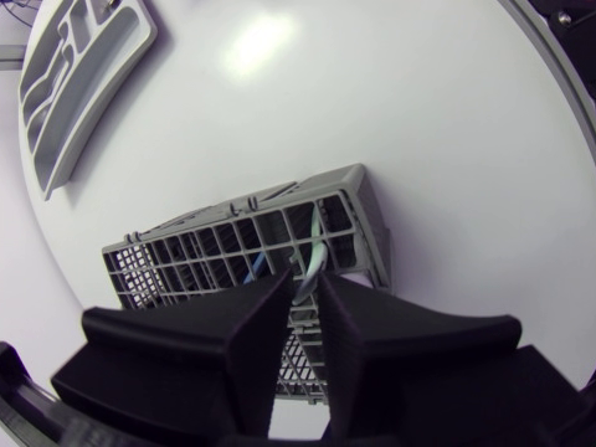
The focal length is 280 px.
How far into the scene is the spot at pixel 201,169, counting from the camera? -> 28.4 cm
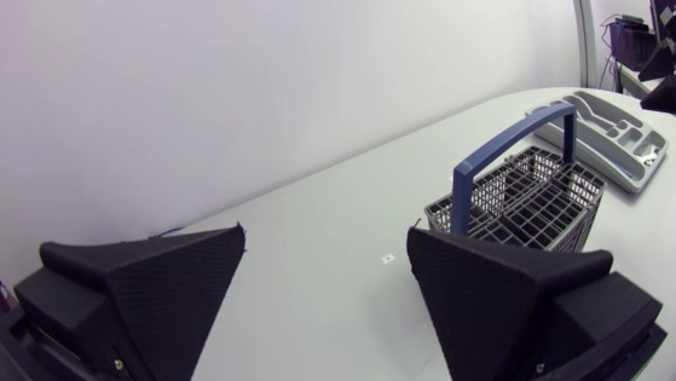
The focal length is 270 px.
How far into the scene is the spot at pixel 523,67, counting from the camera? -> 79.6 cm
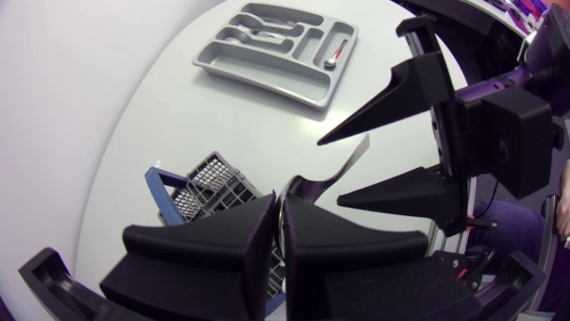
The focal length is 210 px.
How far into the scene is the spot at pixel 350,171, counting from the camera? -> 39.4 cm
